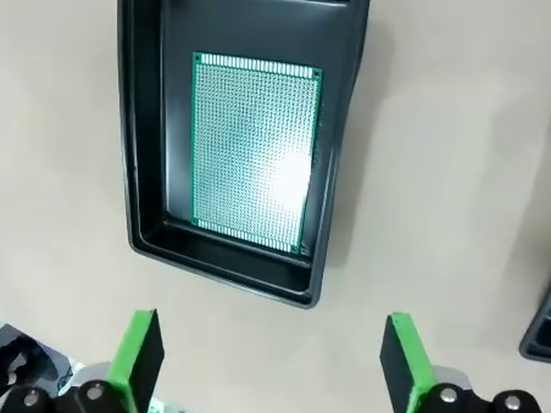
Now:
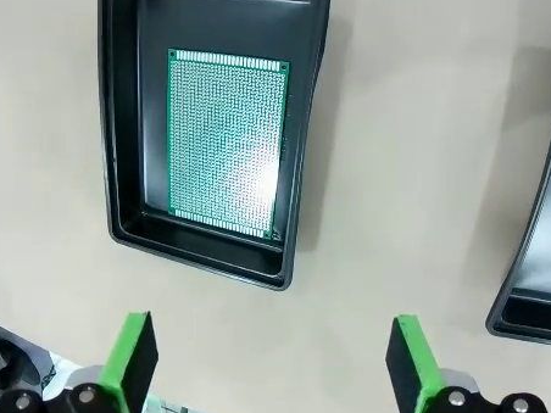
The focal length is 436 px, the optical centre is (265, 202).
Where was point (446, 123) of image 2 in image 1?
[488, 138]
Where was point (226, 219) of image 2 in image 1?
[251, 232]
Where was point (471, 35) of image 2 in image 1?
[516, 44]
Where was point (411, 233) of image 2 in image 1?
[447, 252]
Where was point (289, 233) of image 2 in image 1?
[318, 248]
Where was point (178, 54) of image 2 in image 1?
[204, 58]
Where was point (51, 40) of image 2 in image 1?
[70, 40]
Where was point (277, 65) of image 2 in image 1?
[309, 71]
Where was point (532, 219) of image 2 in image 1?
out of view
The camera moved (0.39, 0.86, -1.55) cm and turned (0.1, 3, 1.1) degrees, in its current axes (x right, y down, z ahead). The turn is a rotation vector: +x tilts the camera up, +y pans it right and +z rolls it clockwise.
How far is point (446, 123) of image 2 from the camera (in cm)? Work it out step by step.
In image 1: (488, 138)
Lens distortion: too large to triangulate
Depth: about 23.0 cm
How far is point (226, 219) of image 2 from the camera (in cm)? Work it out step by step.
In image 1: (251, 232)
Lens distortion: small
Without the rotation = (251, 232) rotated by (-0.1, -3, -1.1) degrees = (229, 233)
Shift in y = 233 - 219 = 14 px
Pixels from centre = 233 - 202 = 31 px
Depth = (focal length * move down - pixels from centre * move ahead) / shift = (436 * 0.86 - 31 * (-1.55)) / 14 = (374.96 - (-48.05)) / 14 = 423.01 / 14 = 30.2 cm
